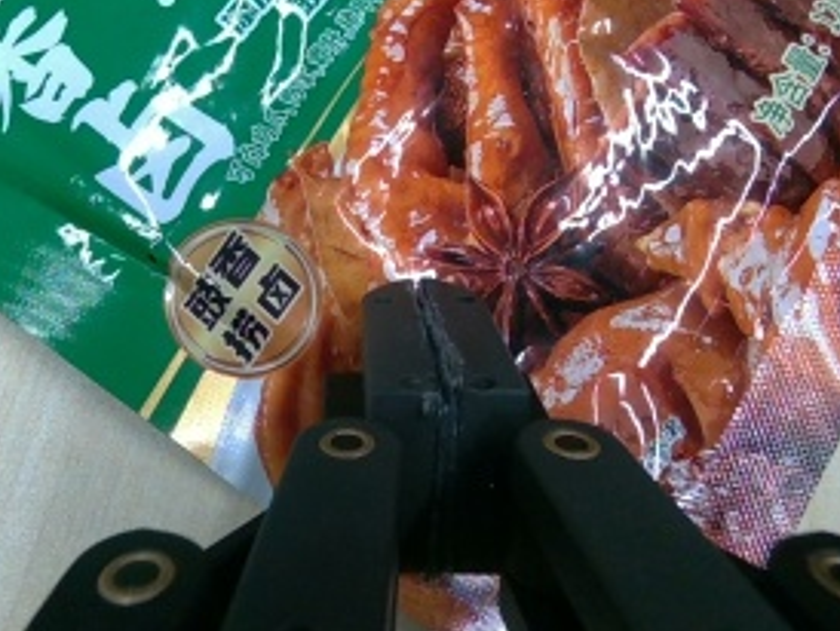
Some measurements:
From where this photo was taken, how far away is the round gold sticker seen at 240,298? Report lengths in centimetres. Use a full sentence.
Measured from the camera, the round gold sticker seen at 240,298 is 10.8 cm away.
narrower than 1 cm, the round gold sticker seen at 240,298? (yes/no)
no
